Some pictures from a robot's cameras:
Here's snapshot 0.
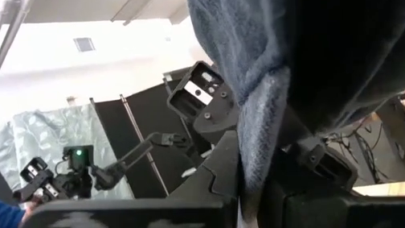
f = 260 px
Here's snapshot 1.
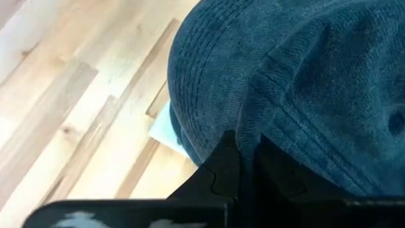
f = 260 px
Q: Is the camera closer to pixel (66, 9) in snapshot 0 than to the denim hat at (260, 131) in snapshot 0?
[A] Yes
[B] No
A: B
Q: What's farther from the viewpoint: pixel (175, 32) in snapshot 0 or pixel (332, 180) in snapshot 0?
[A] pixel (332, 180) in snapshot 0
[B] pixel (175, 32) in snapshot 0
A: B
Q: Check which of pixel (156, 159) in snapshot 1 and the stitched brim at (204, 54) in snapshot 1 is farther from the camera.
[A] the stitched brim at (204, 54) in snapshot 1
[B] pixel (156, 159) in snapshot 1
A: B
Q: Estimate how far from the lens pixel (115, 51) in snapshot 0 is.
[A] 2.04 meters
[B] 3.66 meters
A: B
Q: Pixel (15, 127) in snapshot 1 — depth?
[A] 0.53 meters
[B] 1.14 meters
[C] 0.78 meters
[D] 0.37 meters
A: D
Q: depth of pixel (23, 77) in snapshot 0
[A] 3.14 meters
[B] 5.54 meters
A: A
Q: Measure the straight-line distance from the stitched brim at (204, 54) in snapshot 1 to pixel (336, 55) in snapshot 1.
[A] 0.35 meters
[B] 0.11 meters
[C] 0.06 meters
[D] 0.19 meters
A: C
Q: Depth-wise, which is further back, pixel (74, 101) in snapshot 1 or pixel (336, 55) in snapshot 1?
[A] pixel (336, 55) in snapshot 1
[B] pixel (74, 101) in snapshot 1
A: B
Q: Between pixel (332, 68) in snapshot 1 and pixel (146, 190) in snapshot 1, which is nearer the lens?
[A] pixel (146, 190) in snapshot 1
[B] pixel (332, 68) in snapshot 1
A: B
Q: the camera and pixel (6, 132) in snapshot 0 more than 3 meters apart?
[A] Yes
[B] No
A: B
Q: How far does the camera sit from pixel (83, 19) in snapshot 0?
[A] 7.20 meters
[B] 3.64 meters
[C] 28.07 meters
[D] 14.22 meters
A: B
